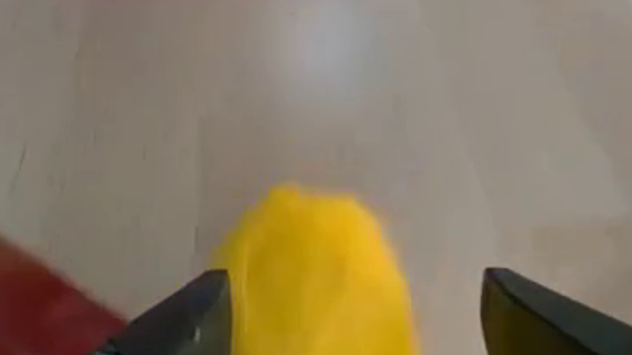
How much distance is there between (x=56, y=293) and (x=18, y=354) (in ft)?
0.06

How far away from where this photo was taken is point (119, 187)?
181 millimetres

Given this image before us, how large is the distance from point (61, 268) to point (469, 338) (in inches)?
4.63

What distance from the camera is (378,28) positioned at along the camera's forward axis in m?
0.24

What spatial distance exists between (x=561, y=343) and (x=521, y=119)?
0.14 meters

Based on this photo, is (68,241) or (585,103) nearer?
(68,241)

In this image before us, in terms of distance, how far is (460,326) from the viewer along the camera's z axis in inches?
6.19

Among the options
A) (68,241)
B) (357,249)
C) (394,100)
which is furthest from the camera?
(394,100)

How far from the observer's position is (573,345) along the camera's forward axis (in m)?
0.08

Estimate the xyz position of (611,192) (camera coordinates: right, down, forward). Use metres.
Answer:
(0.098, 0.005, 0.190)

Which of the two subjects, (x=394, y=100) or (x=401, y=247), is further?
(x=394, y=100)

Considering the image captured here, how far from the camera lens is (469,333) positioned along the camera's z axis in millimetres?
156

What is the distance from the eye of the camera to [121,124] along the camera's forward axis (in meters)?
0.20

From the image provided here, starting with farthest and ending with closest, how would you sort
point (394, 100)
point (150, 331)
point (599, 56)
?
point (599, 56) > point (394, 100) > point (150, 331)

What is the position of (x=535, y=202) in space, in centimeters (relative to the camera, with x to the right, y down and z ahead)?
(7.1, 0.8, 18.6)

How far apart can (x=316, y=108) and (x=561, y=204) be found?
8.9cm

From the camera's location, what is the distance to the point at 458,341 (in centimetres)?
15.5

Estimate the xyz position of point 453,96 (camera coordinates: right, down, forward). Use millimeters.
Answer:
(51, -30, 214)

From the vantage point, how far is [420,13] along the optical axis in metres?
0.25

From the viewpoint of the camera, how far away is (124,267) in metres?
0.16

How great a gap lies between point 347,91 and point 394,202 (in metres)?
0.05
